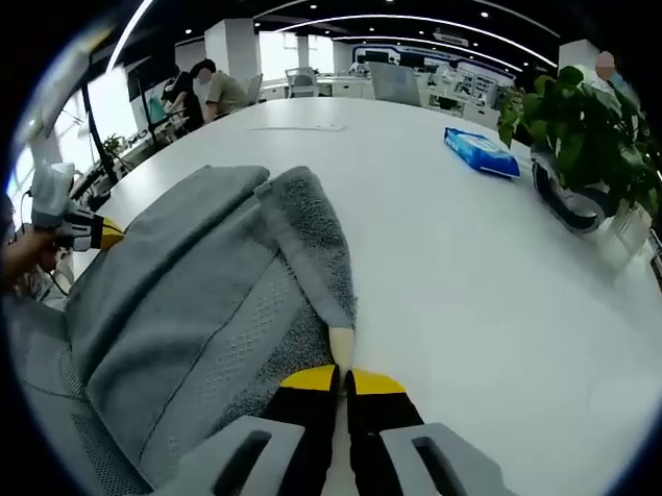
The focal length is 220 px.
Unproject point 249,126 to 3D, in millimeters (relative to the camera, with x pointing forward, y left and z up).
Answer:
(562, 247, 372)

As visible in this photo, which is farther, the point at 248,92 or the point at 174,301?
the point at 248,92

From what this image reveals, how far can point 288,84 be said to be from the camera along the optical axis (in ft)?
7.928

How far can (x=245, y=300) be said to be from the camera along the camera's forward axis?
13.5cm

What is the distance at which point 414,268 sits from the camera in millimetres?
164

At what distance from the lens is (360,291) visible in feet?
0.499

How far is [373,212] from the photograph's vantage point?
0.216m

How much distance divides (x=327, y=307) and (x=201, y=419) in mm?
104

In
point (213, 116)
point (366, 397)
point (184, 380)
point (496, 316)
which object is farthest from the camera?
point (213, 116)

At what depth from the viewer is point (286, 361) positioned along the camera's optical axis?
108 mm

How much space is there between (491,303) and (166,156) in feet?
2.739

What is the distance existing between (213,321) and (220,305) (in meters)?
0.012

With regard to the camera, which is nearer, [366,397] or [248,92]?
[366,397]

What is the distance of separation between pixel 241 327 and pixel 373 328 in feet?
0.273

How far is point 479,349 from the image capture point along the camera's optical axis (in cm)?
11.1

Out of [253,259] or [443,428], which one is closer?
[443,428]

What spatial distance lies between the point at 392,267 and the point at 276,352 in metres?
0.105

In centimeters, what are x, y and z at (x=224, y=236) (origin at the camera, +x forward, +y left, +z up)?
(16.4, 8.6, 1.1)

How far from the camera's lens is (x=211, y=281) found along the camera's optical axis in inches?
5.55

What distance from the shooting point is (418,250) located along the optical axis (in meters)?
0.177

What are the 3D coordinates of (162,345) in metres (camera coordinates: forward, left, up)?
(0.101, 0.111, -0.060)

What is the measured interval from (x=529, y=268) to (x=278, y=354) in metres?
0.237

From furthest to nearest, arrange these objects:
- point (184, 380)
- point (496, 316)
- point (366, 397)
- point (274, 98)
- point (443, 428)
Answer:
point (274, 98) → point (496, 316) → point (184, 380) → point (366, 397) → point (443, 428)
